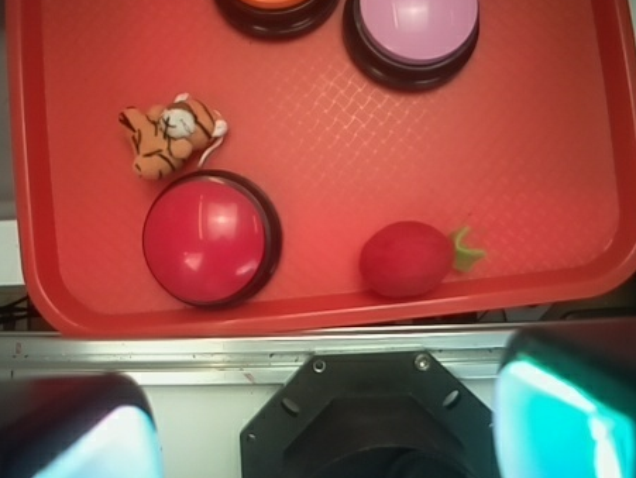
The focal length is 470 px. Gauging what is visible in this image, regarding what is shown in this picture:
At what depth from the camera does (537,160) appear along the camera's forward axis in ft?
0.958

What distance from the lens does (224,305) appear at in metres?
0.286

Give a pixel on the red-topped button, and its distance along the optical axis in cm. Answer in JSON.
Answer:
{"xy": [210, 237], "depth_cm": 25.8}

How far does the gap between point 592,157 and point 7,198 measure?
1.250 feet

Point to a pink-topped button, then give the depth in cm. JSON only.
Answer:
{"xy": [415, 13], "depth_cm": 26.1}

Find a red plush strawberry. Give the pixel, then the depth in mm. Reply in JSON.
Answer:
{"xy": [409, 258], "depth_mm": 258}

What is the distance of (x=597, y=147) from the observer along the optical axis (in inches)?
11.52

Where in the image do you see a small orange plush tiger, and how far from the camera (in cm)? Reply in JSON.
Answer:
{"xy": [171, 136], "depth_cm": 26.8}

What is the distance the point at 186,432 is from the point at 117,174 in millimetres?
165

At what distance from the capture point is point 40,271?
0.280 meters

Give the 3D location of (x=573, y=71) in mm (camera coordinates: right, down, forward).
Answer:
(169, -111, 294)

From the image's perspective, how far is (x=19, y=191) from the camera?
11.03 inches

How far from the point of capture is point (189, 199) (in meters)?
0.261

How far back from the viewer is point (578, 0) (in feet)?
0.970

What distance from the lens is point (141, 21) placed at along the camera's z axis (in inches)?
11.62

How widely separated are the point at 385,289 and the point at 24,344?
8.94 inches

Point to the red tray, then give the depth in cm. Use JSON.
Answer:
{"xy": [539, 143], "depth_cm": 29.2}

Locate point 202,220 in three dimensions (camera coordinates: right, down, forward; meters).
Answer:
(-0.064, -0.010, 0.259)

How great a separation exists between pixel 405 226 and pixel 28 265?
22.7 centimetres
